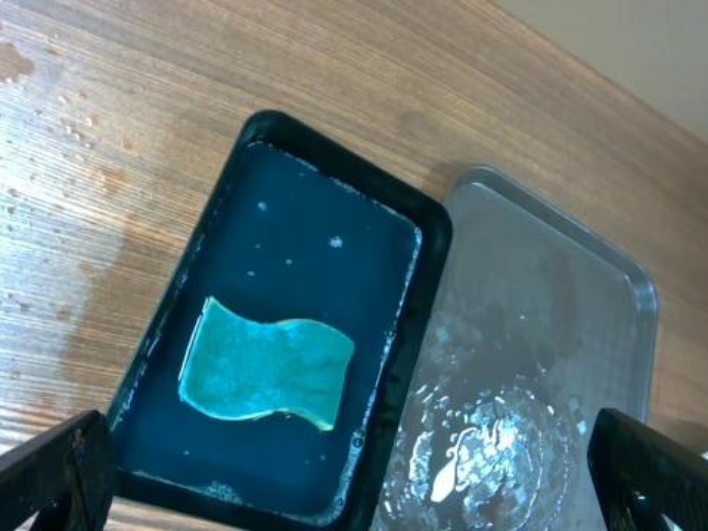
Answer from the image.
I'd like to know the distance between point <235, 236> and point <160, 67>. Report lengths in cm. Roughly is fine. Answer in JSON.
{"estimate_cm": 14}
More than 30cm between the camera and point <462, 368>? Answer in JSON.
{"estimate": true}
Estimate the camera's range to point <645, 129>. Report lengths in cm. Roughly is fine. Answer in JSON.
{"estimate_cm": 61}
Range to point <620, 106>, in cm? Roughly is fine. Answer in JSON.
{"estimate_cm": 60}
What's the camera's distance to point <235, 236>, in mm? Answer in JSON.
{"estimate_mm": 355}
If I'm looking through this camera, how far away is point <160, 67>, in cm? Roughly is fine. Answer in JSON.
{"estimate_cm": 36}
